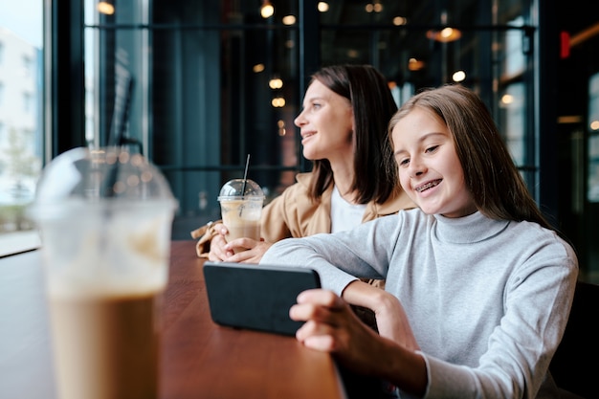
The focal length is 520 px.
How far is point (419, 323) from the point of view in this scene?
1.19 metres

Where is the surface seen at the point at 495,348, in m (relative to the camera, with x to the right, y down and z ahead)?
(0.32, 0.24, 0.83)

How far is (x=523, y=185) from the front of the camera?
1191 mm

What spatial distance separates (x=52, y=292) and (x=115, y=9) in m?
4.15

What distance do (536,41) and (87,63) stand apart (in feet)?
8.55

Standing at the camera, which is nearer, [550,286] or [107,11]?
[550,286]

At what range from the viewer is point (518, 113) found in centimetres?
459

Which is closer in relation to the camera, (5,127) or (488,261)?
(488,261)

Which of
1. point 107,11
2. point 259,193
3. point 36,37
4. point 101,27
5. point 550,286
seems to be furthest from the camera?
point 107,11

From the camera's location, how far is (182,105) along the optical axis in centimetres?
484

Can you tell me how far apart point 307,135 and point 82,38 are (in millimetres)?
1620

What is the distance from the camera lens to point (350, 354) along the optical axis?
0.65m

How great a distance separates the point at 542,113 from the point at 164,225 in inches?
117

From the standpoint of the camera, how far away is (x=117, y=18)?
4164 mm

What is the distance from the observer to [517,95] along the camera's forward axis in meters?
4.56

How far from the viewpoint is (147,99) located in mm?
4234

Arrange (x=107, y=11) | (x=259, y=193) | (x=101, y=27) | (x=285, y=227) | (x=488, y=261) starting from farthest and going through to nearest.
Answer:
(x=107, y=11) → (x=101, y=27) → (x=285, y=227) → (x=259, y=193) → (x=488, y=261)

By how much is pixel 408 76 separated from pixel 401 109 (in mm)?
3883

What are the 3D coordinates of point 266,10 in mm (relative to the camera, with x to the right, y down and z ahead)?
(-286, -1643, 4484)

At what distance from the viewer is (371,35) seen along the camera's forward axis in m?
5.41

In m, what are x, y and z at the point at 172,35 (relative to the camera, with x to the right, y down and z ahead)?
(-1.17, -1.51, 4.77)

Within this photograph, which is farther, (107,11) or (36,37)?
(107,11)

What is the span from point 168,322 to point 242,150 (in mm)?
3854
